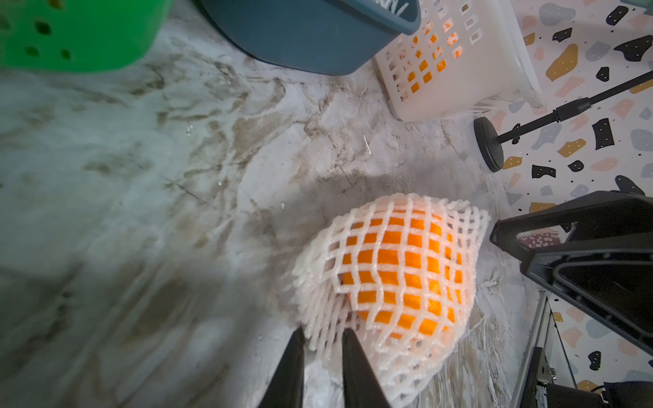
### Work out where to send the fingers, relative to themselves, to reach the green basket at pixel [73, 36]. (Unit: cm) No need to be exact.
left 7, up 10, forward 2

